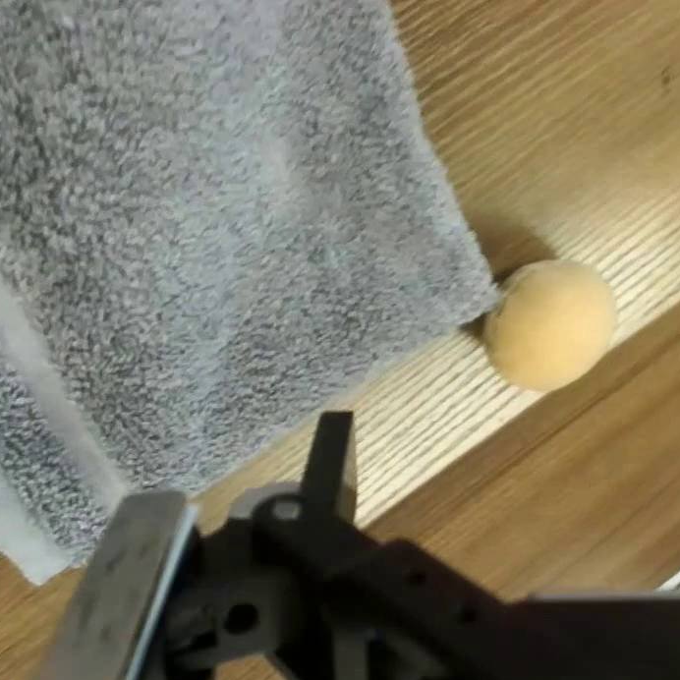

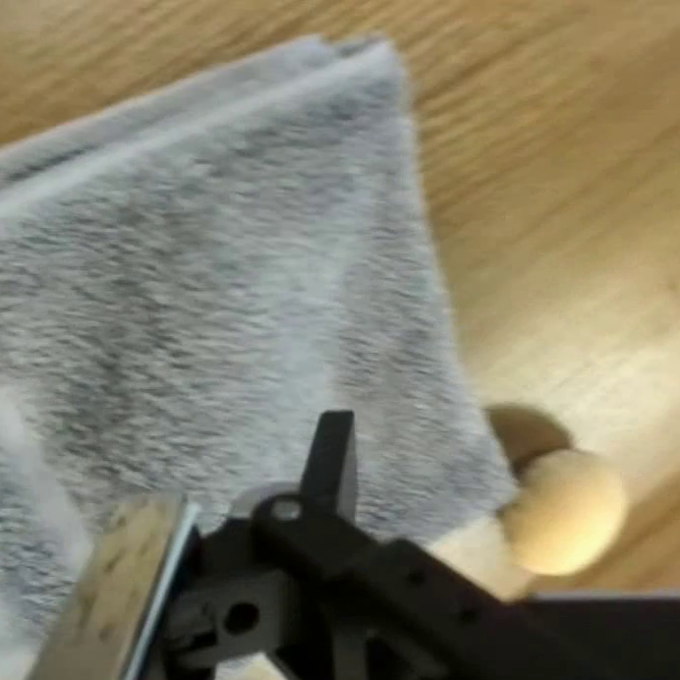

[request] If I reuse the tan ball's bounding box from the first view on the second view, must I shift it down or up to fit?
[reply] down
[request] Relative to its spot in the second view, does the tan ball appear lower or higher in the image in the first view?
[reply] higher
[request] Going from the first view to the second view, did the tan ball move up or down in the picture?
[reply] down
